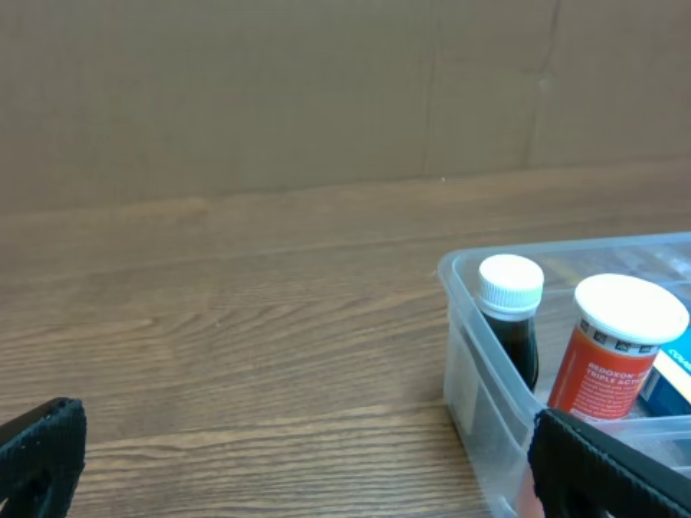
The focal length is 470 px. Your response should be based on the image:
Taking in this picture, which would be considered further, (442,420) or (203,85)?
(203,85)

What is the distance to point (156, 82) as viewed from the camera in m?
0.512

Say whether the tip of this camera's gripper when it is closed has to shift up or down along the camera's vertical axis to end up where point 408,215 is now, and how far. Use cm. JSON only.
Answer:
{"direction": "up", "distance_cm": 8.4}

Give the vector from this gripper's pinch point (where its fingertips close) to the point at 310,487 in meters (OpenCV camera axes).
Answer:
(-0.011, 0.091, 0.160)

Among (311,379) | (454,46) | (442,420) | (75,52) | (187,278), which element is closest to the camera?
(442,420)

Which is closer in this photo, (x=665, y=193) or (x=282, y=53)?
(x=282, y=53)

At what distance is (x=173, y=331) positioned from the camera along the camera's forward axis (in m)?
0.363

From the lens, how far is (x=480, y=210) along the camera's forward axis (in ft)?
1.808

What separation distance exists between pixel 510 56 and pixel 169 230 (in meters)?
0.455

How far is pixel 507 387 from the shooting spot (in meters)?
0.194

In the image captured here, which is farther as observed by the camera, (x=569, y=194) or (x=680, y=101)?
(x=680, y=101)

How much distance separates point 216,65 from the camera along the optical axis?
51.5cm

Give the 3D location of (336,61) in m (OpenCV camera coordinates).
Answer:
(-0.012, -0.229, 0.541)

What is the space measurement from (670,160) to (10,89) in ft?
2.780

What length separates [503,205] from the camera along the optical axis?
0.566m

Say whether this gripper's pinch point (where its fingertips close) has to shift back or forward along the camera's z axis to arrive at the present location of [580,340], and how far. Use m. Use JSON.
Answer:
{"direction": "forward", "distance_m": 0.084}

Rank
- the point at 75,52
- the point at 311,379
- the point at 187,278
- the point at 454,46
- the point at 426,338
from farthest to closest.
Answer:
the point at 454,46, the point at 75,52, the point at 187,278, the point at 426,338, the point at 311,379

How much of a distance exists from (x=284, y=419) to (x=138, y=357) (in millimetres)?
127

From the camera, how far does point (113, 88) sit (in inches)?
19.87

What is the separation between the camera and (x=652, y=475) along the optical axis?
70 millimetres

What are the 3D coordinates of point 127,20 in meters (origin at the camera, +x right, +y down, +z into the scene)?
(-0.231, -0.252, 0.475)

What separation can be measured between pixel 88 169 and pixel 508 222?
0.496 metres

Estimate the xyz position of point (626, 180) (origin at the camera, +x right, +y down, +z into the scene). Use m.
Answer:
(0.360, -0.101, 0.628)

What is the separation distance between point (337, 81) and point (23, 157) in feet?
1.257

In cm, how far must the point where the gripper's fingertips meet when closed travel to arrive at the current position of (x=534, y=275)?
16.7

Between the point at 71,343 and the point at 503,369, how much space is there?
12.54 inches

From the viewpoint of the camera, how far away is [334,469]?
0.865ft
